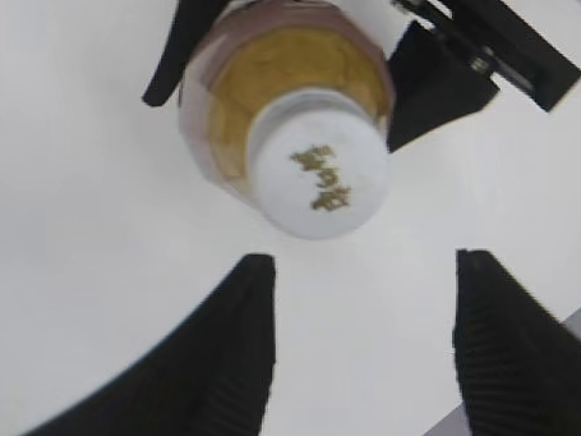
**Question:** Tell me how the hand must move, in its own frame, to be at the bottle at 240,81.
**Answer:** Move the gripper 3.6 cm to the left, 2.2 cm up and 7.9 cm forward.

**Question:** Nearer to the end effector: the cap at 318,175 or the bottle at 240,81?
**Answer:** Should be the cap.

